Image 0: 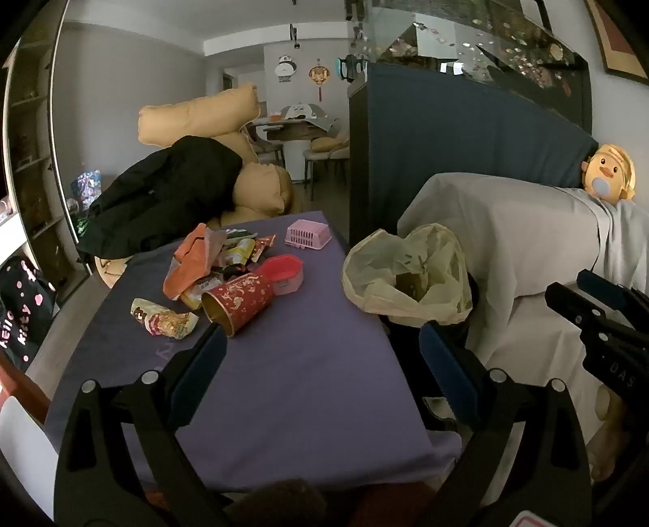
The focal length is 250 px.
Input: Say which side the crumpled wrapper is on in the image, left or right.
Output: left
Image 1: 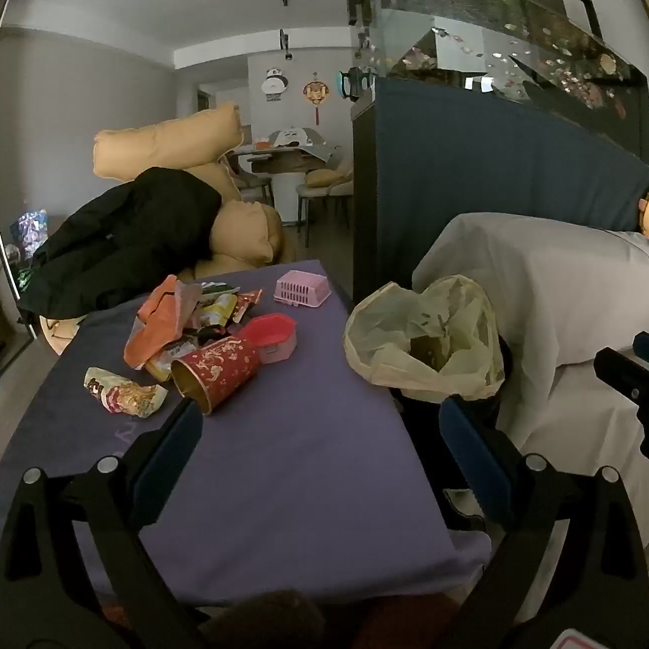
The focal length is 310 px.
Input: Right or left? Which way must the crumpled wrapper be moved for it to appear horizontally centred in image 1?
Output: right
